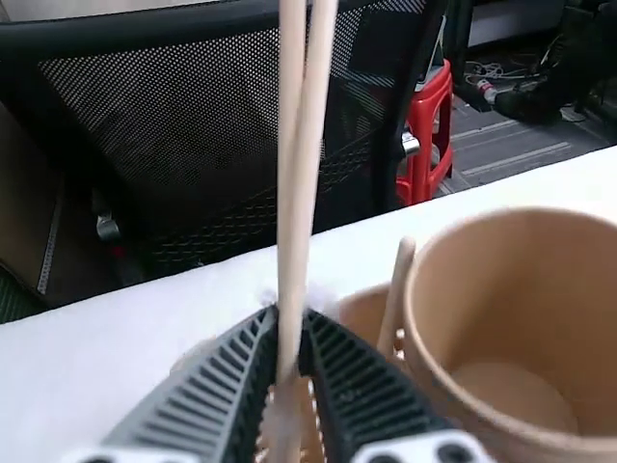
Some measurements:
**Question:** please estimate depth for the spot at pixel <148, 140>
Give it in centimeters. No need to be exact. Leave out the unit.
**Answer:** 47

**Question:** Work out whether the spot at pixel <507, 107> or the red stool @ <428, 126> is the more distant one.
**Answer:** spot at pixel <507, 107>

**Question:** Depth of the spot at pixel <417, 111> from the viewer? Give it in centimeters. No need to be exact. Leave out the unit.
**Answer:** 97

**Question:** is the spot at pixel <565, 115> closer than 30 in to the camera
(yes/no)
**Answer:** No.

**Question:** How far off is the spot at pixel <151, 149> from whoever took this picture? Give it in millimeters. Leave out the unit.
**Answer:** 480

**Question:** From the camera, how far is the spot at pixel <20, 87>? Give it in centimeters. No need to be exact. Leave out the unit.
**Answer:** 39

